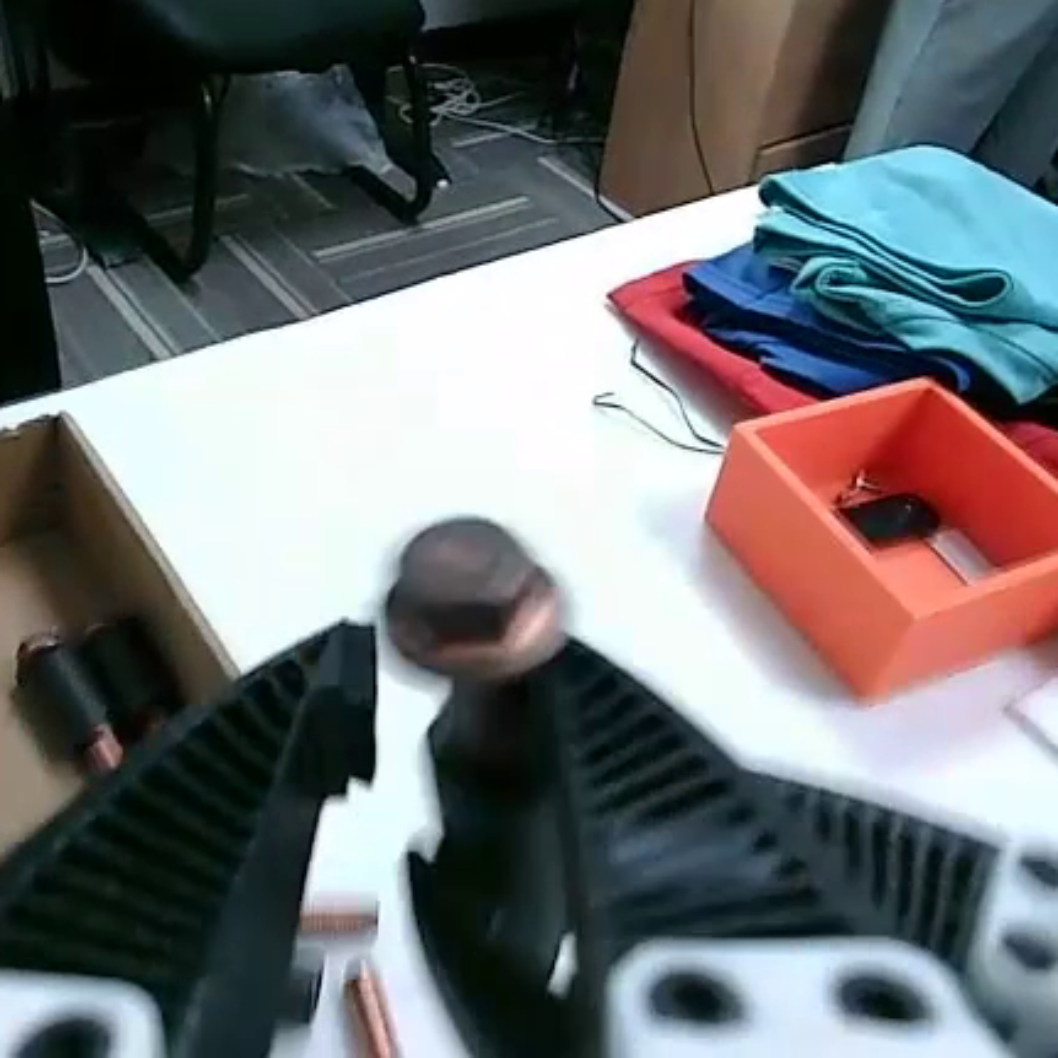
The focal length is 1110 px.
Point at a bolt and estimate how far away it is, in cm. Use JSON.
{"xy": [474, 592], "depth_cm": 12.0}
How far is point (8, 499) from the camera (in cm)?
40.1
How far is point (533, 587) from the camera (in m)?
0.12
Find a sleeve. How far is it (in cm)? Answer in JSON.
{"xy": [499, 823], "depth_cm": 13.7}
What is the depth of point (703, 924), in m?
0.08
